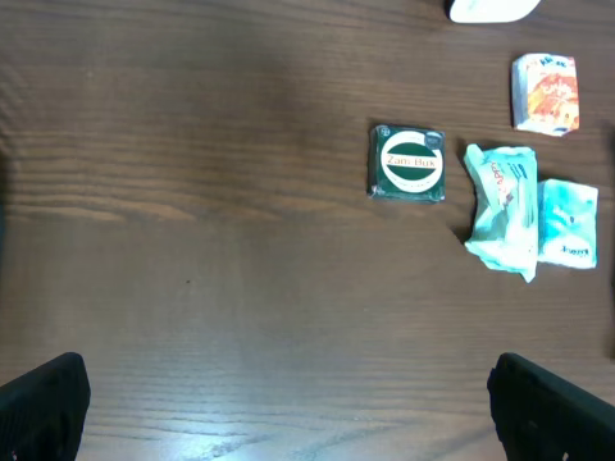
The depth of point [586, 118] exceeds that of point [433, 155] by 2.5 inches.
Going straight from point [259, 343] to point [229, 179] covers 5.7 inches.
The camera is separated from point [229, 179] by 14.5 inches.
The picture puts point [81, 22] at a depth of 14.6 inches.
